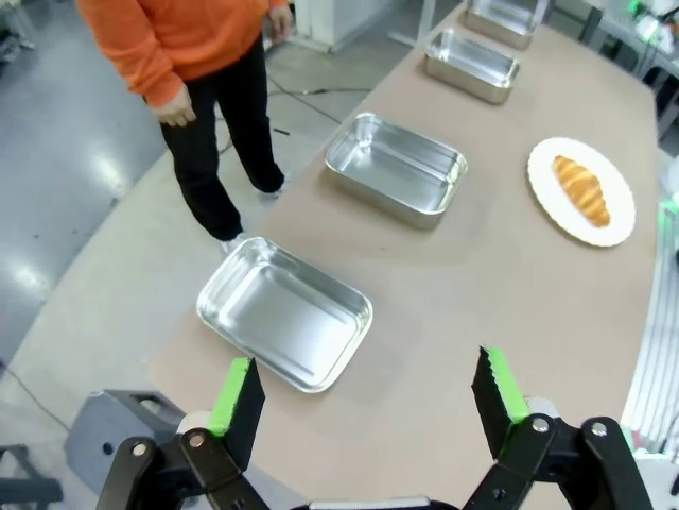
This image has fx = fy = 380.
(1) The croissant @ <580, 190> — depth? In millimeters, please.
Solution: The camera is 534 mm from the croissant @ <580, 190>.
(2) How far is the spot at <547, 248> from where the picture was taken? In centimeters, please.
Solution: Roughly 52.1 cm.
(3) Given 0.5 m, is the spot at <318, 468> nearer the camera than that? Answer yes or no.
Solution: Yes.
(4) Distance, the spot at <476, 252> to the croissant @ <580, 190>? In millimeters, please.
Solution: Looks like 225 mm.
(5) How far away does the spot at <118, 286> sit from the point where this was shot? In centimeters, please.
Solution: 144.9 cm from the camera.
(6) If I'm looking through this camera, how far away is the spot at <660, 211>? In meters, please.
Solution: It's roughly 0.718 m from the lens.
